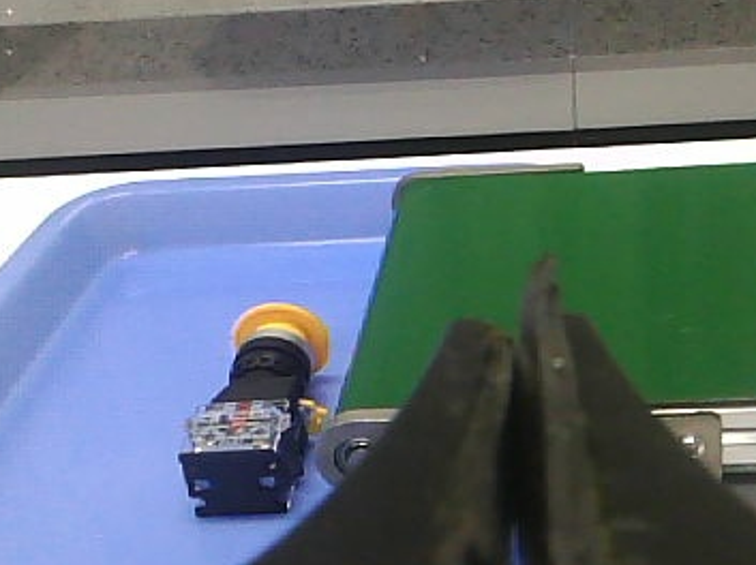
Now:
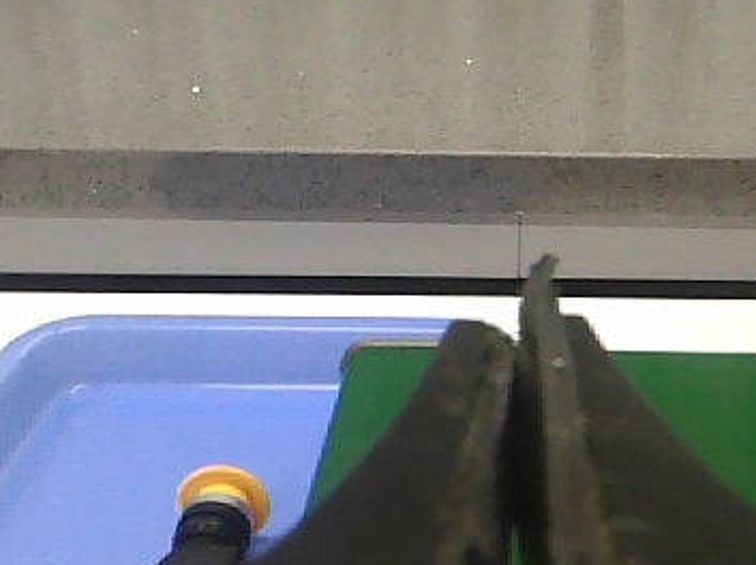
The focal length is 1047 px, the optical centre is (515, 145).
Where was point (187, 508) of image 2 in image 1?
[243, 344]
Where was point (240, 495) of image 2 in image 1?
[297, 332]
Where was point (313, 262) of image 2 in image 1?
[360, 125]
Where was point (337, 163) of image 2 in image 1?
[375, 16]
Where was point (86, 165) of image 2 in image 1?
[118, 36]
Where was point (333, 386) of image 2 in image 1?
[380, 237]
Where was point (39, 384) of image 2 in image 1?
[88, 250]
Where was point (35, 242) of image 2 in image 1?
[75, 122]
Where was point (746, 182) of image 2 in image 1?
out of view
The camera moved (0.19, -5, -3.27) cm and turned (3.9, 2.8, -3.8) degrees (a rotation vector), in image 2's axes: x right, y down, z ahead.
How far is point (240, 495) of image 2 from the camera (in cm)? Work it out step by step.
Match in image 1: (297, 332)
Lens distortion: small
Corrected for the turn = (297, 332) rotated by (-3.9, -2.8, 3.8) degrees = (225, 392)
Shift in y = 392 - 495 = -103 px
Pixels from centre = 392 - 145 = 247 px
Depth = (focal length × move down - pixels from centre × move ahead) / shift = (1047 × (-5) - 247 × (-3.27)) / (-103) = (-5235 - (-807.69)) / (-103) = -4427.31 / (-103) = 43.0 cm
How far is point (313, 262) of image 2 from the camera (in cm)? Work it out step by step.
Match in image 1: (360, 125)
Lens distortion: small
Corrected for the turn = (360, 125) rotated by (-3.9, -2.8, 3.8) degrees = (306, 184)
Shift in y = 184 - 262 = -78 px
Pixels from centre = 184 - 145 = 39 px
Depth = (focal length × move down - pixels from centre × move ahead) / shift = (1047 × (-5) - 39 × (-3.27)) / (-78) = (-5235 - (-127.53)) / (-78) = -5107.47 / (-78) = 65.5 cm
